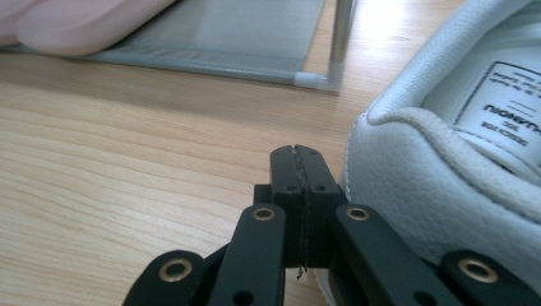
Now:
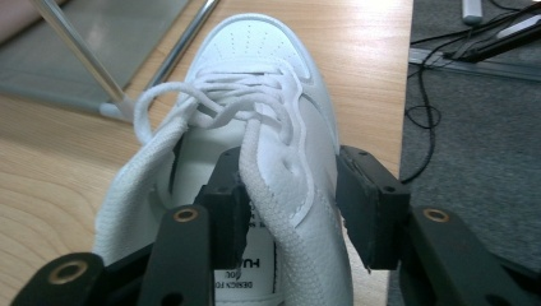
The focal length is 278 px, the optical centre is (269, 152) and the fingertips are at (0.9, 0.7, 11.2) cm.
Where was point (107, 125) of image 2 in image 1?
[302, 95]
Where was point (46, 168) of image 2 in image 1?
[249, 138]
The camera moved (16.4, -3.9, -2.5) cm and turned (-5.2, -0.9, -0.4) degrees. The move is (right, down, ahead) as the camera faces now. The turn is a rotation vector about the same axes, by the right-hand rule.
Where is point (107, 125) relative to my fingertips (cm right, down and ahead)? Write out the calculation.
In image 1: (302, 95)
Lens distortion: small
Corrected for the turn = (302, 95) rotated by (5.2, 0.9, 0.4) degrees = (308, 68)
Shift in x = 308 - 107 = 201 px
Pixels from centre = 308 - 269 = 39 px
Depth = (focal length * move right - pixels from centre * move ahead) / shift = (278 * 16.4 - 39 * (-2.5)) / 201 = (4559.2 - (-97.5)) / 201 = 4656.7 / 201 = 23.2 cm
Right of the camera = (x - centre x) * depth / focal length = (107 - 269) * 23.2 / 278 = -13.5 cm
Down from the camera = (y - centre y) * depth / focal length = (125 - 152) * 23.2 / 278 = -2.3 cm
Offset = (right, down, depth) - fingertips = (-13.5, -2.3, 23.2) - (0.9, 0.7, 11.2) = (-14.4, -3.0, 12.0) cm
Would closing now pinch that exact spot? no
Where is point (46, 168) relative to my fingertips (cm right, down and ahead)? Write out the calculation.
In image 1: (249, 138)
Lens distortion: small
Corrected for the turn = (249, 138) rotated by (5.2, 0.9, 0.4) degrees = (253, 112)
Shift in x = 253 - 46 = 207 px
Pixels from centre = 253 - 269 = -16 px
Depth = (focal length * move right - pixels from centre * move ahead) / shift = (278 * 16.4 - (-16) * (-2.5)) / 207 = (4559.2 - 40) / 207 = 4519.2 / 207 = 21.8 cm
Right of the camera ≈ -17.7 cm
Down from the camera ≈ 1.3 cm
Offset = (right, down, depth) - fingertips = (-17.7, 1.3, 21.8) - (0.9, 0.7, 11.2) = (-18.6, 0.6, 10.6) cm
Would closing now pinch that exact spot? no
